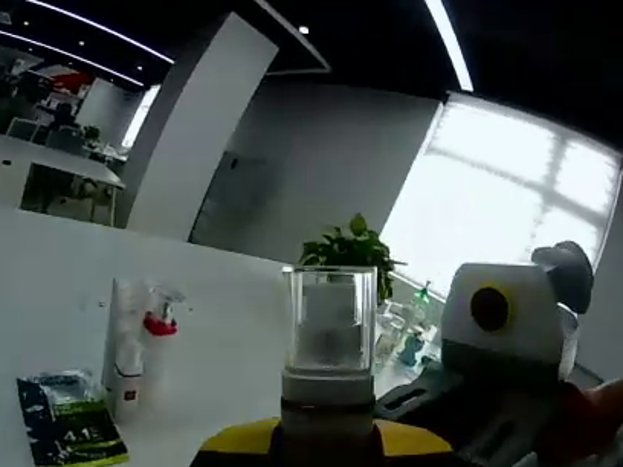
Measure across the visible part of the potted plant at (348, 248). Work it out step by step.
Actual size ≈ 30.5 cm
Opposite edges: (322, 235), (393, 270)
Size in pixels = sqrt((393 - 322)^2 + (270 - 235)^2) = 79 px
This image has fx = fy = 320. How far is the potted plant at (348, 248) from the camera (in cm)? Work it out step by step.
Distance from the camera = focal length * actual size / size in pixels = 320 * 30.5 / 79 = 123.5 cm
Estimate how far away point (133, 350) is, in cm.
29.9
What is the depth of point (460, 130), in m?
2.482
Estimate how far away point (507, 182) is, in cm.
225.7
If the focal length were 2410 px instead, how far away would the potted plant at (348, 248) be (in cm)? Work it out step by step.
Distance from the camera = focal length * actual size / size in pixels = 2410 * 30.5 / 79 = 930.4 cm
